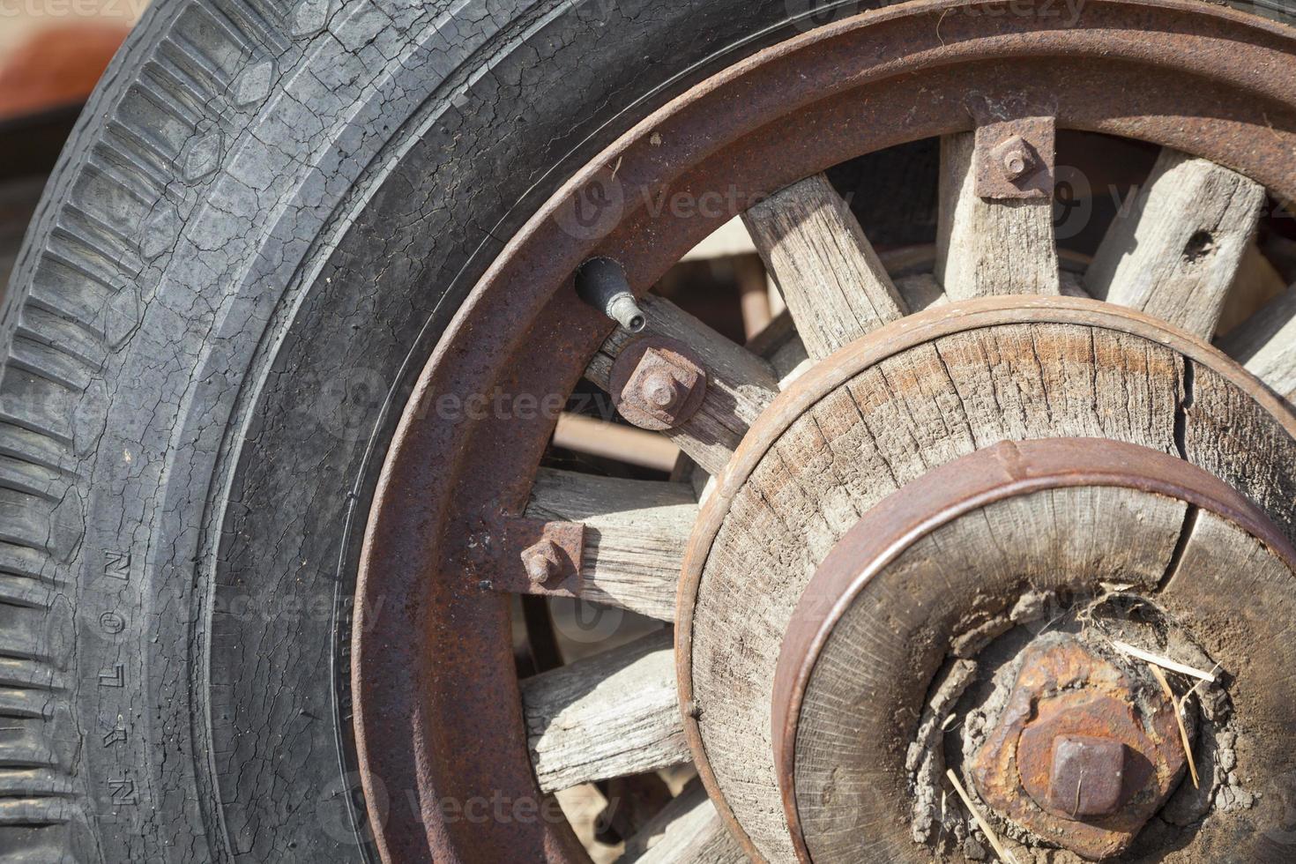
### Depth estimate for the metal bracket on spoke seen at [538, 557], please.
Approx. 0.664 metres

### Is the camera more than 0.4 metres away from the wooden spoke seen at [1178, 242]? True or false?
True

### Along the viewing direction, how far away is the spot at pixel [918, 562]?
Approx. 0.604 metres

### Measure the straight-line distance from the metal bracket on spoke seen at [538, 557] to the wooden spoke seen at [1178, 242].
Approx. 0.363 metres

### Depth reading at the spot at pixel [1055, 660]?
Approx. 0.609 metres

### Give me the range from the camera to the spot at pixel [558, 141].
Approx. 0.637 metres

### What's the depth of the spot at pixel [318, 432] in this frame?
Approx. 0.643 metres

